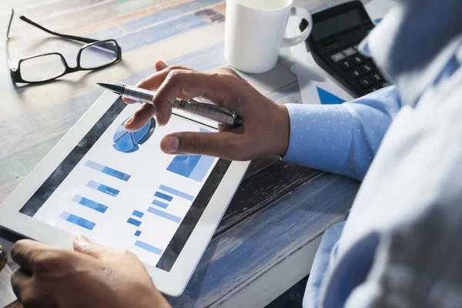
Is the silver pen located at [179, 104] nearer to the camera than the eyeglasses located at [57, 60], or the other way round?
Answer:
silver pen
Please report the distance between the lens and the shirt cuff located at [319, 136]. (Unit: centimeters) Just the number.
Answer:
69.8
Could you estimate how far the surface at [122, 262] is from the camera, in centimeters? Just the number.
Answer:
56.9
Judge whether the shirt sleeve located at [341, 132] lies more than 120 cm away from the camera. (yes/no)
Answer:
No.
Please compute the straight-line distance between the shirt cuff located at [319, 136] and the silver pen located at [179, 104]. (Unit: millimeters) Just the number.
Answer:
145
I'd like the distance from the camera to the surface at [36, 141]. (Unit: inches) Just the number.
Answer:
26.7
